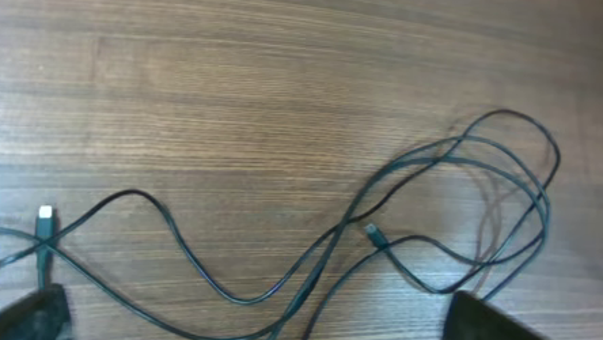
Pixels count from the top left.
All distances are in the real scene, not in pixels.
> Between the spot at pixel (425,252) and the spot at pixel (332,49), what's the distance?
~19.4 centimeters
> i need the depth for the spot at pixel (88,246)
~29.1 centimeters
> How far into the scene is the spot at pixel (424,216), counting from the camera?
~39.3 centimeters
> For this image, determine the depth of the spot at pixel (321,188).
~36.3 centimeters
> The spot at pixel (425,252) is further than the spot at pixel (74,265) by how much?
~10.1 centimeters
